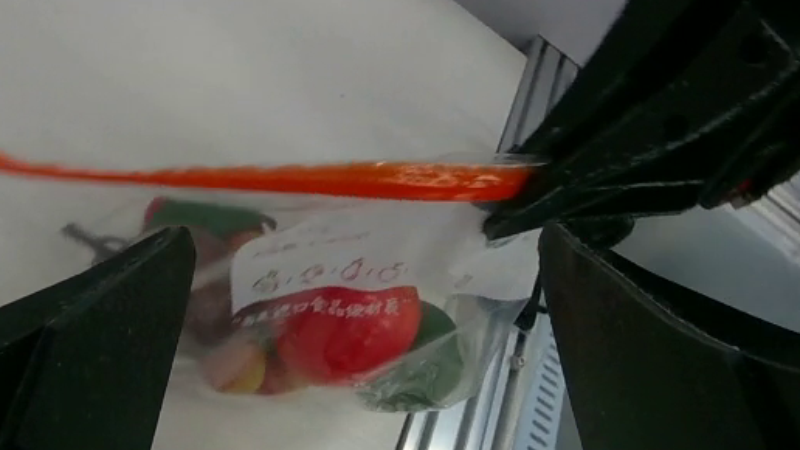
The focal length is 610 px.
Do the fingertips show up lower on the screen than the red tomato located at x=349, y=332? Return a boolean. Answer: False.
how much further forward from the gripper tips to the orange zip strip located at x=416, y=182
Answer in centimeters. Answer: Measured along the approach axis, the fingertips are short of the orange zip strip located at x=416, y=182 by 4.4 cm.
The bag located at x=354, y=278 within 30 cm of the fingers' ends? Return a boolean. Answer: True
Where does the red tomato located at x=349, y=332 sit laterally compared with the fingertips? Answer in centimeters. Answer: Measured sideways from the fingers, the position of the red tomato located at x=349, y=332 is 0.6 cm left.
